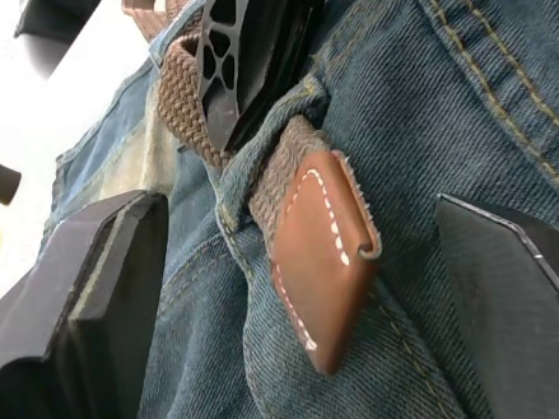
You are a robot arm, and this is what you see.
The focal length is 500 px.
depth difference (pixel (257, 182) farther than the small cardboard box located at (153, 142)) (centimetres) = can't see any small cardboard box
